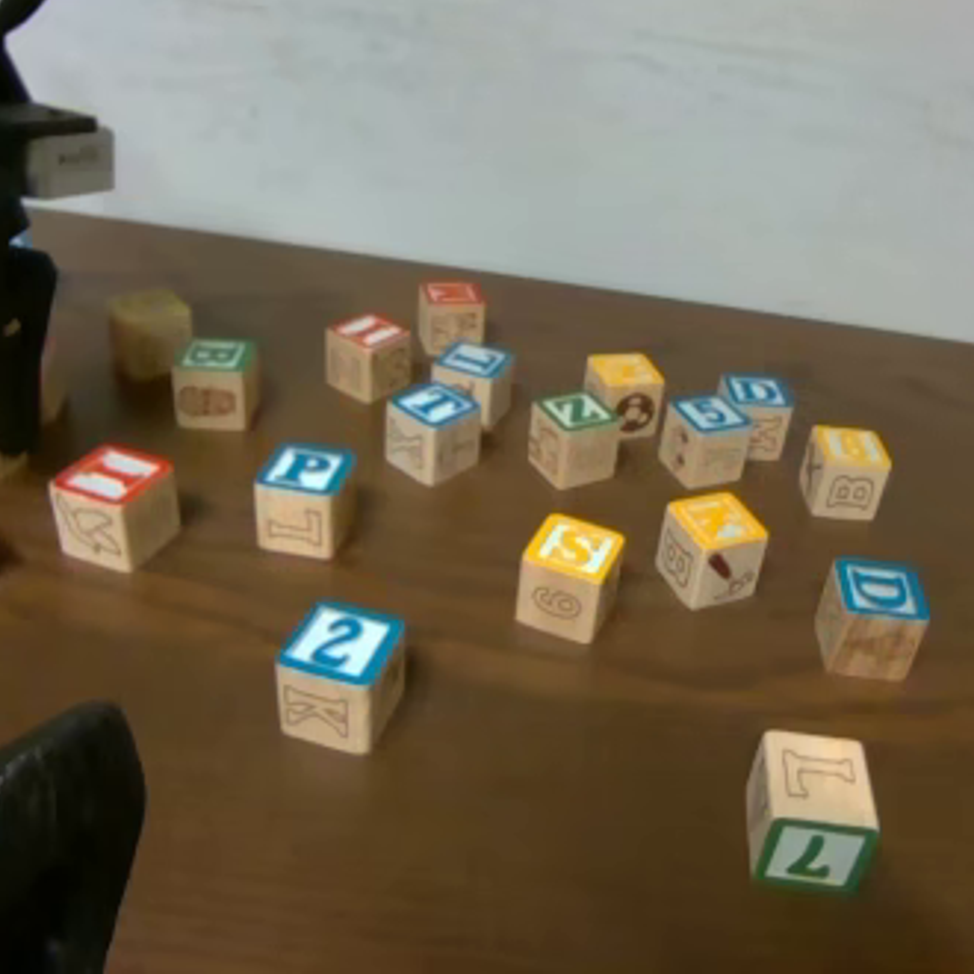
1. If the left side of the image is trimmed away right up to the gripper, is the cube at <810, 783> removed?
no
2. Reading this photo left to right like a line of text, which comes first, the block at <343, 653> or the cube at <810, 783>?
the block
